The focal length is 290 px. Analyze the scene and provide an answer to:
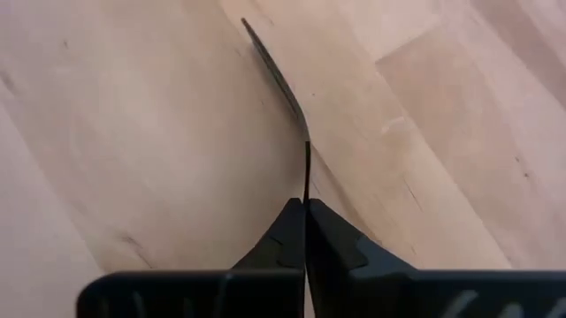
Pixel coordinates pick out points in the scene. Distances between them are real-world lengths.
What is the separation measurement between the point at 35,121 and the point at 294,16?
0.100 meters

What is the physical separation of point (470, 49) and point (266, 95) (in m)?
0.092

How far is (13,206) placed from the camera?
92 mm

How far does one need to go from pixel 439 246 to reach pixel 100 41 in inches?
5.82

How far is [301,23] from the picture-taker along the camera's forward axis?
114 mm

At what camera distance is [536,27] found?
130 mm

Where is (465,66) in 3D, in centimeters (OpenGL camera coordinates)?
(7.9, 4.0, -12.2)

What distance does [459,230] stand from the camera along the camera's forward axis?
113mm

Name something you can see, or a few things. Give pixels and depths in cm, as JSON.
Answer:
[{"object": "slim dark fork", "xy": [285, 84], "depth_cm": 10.9}]

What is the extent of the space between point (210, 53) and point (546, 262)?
159 mm

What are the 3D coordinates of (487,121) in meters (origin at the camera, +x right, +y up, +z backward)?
(0.088, 0.017, -0.121)

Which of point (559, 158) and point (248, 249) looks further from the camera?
point (559, 158)

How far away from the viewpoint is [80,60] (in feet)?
0.328

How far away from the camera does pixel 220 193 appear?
10.2cm

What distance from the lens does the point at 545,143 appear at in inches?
4.85

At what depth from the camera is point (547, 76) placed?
0.419ft
